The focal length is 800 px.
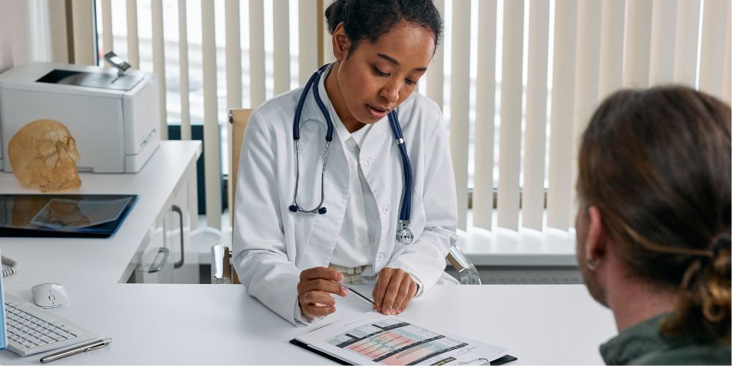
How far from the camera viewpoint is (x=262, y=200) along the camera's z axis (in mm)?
1601

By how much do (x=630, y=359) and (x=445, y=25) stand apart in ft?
6.77

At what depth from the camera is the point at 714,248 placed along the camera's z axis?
708 millimetres

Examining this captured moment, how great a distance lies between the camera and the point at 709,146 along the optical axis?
0.71 metres

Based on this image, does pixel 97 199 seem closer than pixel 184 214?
Yes

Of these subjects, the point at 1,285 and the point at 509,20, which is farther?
the point at 509,20

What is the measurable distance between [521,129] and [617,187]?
208cm

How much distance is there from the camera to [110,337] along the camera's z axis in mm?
1278

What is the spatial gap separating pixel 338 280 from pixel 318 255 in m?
0.36

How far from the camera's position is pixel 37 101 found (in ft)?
7.47

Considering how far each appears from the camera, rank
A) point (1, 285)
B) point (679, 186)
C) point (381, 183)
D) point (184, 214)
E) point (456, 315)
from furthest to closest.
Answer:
point (184, 214) > point (381, 183) > point (456, 315) > point (1, 285) > point (679, 186)

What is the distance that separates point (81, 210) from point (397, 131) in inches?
32.0

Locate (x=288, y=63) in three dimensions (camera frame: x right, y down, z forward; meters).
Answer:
(-0.27, -0.41, 2.73)

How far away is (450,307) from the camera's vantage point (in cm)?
144

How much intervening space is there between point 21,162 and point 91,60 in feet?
2.47

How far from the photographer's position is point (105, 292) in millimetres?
1470

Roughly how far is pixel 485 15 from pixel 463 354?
1.71m

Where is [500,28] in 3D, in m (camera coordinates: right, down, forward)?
(0.46, -0.53, 2.74)

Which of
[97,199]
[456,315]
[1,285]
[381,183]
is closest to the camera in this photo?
[1,285]

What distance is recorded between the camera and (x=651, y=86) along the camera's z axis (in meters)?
0.79

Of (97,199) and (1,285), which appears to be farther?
(97,199)

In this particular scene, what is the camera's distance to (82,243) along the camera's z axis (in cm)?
175

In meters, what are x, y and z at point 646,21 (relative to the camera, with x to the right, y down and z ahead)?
(0.95, -0.55, 2.70)
